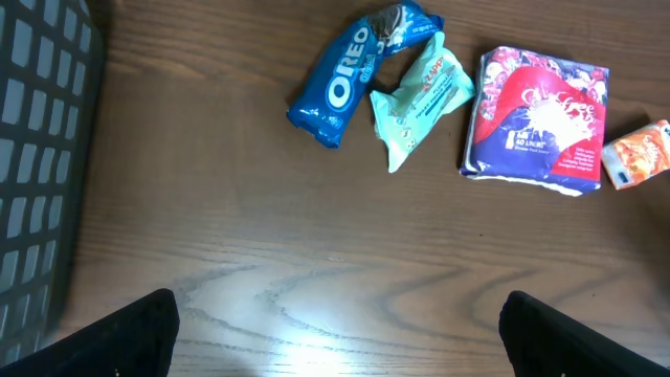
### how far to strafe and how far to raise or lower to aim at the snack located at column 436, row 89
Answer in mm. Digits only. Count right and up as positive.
[+92, +16]

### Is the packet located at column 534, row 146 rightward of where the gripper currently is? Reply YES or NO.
YES

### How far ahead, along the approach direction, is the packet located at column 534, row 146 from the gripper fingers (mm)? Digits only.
228

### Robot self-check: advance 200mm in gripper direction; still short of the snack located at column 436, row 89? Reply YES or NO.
YES

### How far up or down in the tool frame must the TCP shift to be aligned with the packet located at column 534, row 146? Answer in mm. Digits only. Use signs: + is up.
-29

